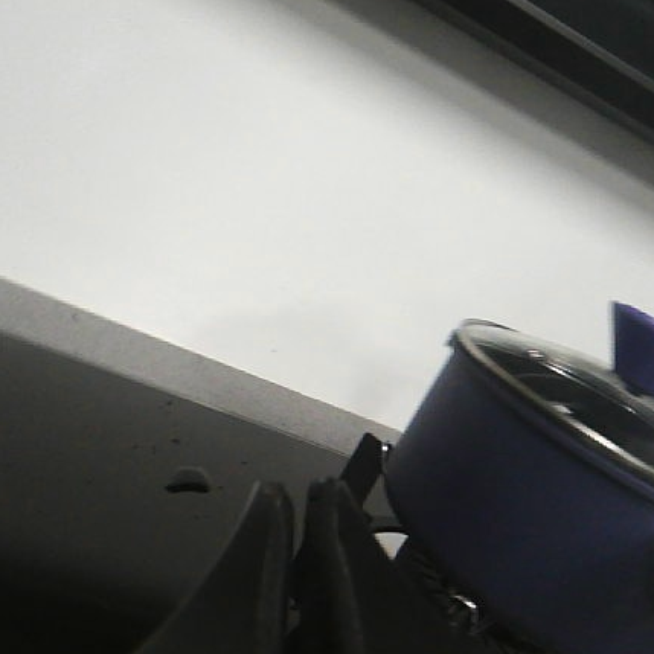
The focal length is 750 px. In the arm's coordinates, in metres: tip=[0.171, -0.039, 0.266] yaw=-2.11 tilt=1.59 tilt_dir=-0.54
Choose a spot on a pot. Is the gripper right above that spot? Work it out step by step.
Pot: pixel (564, 493)
Where the gripper would land: below the image
Error right in the image ≈ 0.135 m
Error up in the image ≈ 0.156 m
Image right, in the arm's axes = (cos(yaw), sin(yaw)) = (cos(-2.11), sin(-2.11)) = (-0.513, -0.858)
Image up, in the arm's axes = (-sin(yaw), cos(yaw)) = (0.858, -0.513)
Move = error right × image right + error up × image up = 0.135 × (-0.513, -0.858) + 0.156 × (0.858, -0.513) = (0.065, -0.196) m
Target = tip + move = (0.171, -0.039) + (0.065, -0.196) = (0.236, -0.235) m
Length of the move = √(0.065² + (-0.196)²) = 0.206 m
Lined up (within 0.02 m)? 0.206 ≥ 0.02, so no
